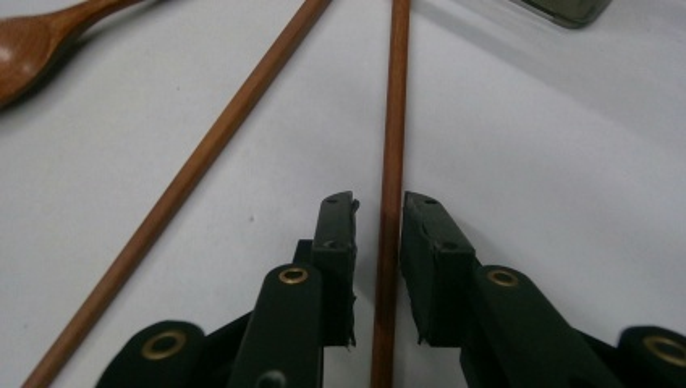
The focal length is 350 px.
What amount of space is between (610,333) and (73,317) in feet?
0.538

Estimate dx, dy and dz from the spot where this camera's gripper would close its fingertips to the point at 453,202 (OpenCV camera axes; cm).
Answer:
(3.0, -0.4, 1.0)

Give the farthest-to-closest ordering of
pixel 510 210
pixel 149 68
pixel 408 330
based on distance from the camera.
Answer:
pixel 149 68 > pixel 510 210 > pixel 408 330

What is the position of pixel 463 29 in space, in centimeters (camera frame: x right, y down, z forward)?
(5.1, -6.9, 14.7)

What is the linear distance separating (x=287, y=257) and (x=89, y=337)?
0.065m

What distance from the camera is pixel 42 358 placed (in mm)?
105

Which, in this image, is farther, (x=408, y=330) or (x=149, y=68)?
(x=149, y=68)

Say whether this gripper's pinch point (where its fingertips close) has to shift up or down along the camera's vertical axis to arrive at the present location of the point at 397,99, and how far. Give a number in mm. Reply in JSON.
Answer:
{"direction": "up", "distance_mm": 43}

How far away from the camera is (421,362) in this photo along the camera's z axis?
0.095 meters

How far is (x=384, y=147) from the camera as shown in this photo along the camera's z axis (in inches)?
5.10

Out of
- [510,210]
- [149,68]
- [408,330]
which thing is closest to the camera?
[408,330]

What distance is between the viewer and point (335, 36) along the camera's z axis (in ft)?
0.485

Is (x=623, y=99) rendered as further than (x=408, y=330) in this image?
Yes

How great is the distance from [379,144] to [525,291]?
79 millimetres

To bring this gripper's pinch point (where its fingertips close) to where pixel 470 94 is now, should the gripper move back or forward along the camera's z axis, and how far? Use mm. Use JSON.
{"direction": "forward", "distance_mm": 24}

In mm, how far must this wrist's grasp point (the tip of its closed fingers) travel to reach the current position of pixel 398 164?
24

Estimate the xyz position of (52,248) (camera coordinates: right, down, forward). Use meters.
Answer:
(-0.099, 0.018, 0.119)

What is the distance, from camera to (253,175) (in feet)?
0.414

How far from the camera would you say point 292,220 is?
119 mm

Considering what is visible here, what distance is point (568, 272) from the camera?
4.35 inches

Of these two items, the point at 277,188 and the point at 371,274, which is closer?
the point at 371,274

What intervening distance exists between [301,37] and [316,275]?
0.113 m

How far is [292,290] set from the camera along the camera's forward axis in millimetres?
64

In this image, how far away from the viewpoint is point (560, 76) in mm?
137

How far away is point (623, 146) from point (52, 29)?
8.69 inches

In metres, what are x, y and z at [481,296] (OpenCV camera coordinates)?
(0.024, 0.018, 0.062)

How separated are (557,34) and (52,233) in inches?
8.14
